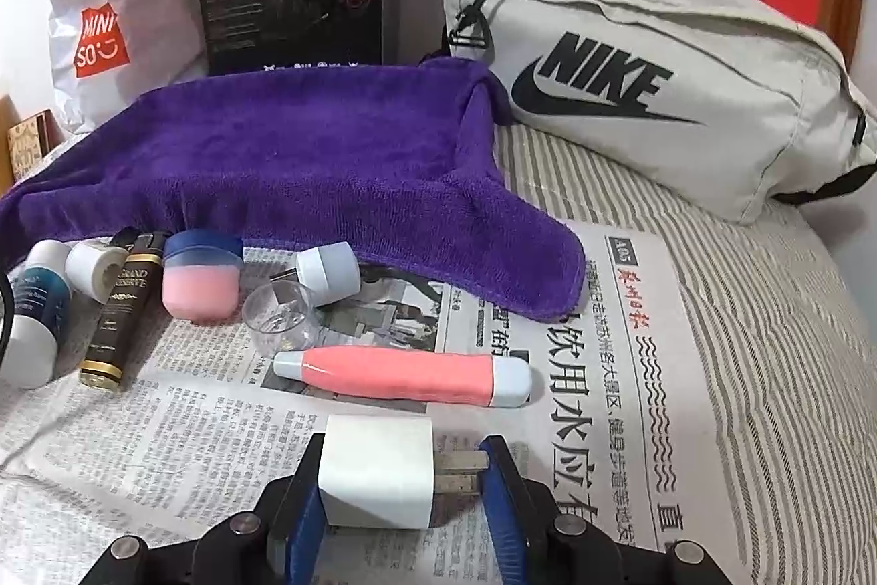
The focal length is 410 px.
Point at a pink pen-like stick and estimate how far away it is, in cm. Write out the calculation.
Pixel: (400, 378)
Opposite edges: (273, 365), (533, 384)
Span in the image = √((533 - 273)² + (384 - 365)²) = 261 px
Real span ≈ 9.0 cm
Distance from the camera = focal length × real span / span in the image = 410 × 9.0 / 261 = 14.1 cm
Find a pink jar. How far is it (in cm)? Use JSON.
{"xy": [200, 281], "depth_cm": 15.0}
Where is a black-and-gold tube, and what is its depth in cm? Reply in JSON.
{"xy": [122, 315], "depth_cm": 14.4}
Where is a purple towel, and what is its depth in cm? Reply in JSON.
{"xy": [293, 154], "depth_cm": 24.7}
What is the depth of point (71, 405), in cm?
13.1
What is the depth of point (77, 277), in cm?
15.0
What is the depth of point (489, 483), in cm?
10.4
